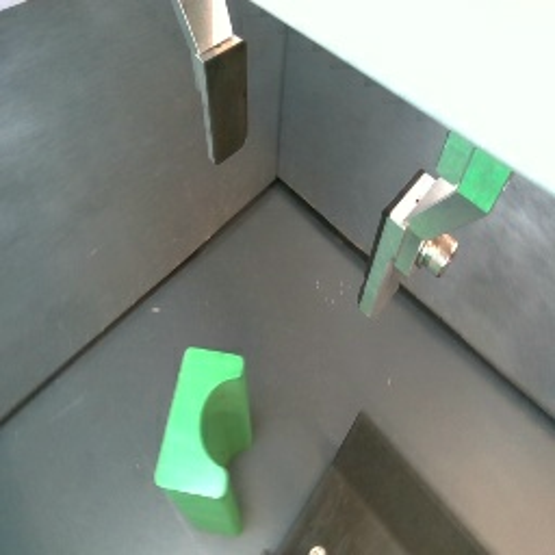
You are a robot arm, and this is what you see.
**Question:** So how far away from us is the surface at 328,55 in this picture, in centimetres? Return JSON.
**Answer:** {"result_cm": 36.8}

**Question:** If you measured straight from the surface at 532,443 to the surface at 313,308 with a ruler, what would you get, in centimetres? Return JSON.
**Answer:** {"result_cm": 19.8}

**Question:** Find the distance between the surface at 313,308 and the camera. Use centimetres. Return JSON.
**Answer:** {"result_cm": 33.5}

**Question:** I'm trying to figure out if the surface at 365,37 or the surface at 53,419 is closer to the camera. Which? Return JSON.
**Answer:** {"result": "surface at 365,37"}

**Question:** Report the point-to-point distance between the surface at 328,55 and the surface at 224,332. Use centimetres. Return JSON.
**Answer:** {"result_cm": 25.0}

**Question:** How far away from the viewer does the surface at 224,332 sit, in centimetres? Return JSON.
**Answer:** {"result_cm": 32.3}

